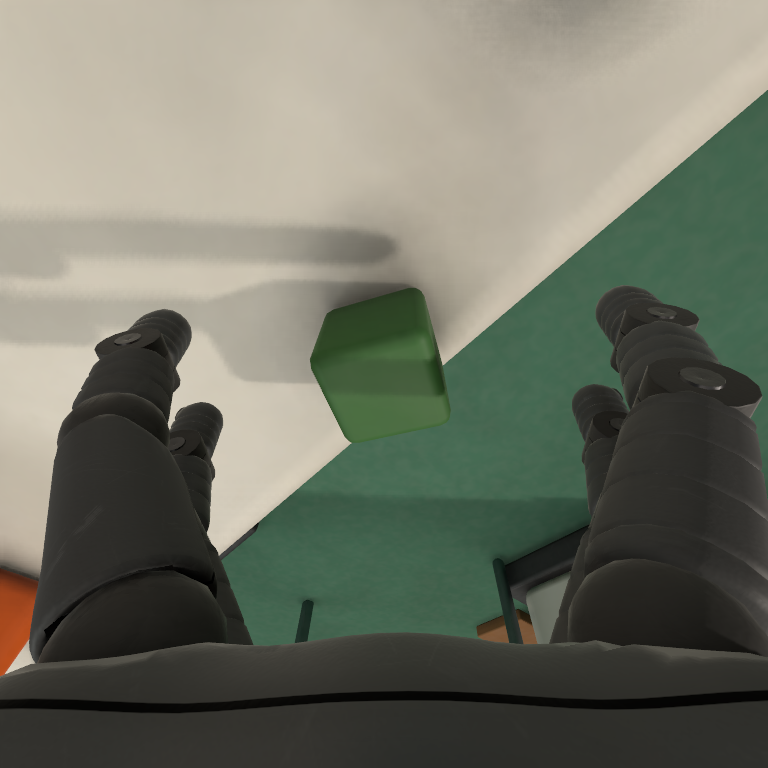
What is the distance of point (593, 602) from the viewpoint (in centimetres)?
4.3

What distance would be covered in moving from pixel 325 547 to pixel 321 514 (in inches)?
9.61

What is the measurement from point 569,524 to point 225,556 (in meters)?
1.50

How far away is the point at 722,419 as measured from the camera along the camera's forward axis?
0.202ft

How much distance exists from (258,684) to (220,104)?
0.18m

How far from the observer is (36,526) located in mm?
302

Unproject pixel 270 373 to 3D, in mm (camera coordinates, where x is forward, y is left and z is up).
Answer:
(213, 63, 6)

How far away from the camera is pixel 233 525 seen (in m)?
0.30

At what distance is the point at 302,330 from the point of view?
0.20m

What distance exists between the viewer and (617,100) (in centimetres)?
14.0

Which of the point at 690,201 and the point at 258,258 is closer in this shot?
the point at 258,258

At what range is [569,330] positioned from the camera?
1.11 metres

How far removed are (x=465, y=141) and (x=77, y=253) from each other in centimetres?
17.9

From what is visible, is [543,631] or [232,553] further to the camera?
[232,553]

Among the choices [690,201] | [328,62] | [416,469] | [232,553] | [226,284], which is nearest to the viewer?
[328,62]

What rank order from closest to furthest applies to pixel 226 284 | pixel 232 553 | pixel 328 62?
pixel 328 62 → pixel 226 284 → pixel 232 553

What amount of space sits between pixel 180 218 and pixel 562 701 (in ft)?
0.65

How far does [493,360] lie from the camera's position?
46.34 inches

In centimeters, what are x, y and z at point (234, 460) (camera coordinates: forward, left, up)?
(25.3, 9.9, -5.0)

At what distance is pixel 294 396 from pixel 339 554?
1778mm

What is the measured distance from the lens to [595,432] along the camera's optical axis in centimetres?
11.9

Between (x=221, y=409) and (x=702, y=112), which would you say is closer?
(x=702, y=112)

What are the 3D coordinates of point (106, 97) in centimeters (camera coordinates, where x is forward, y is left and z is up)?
(14.3, 10.4, 10.7)
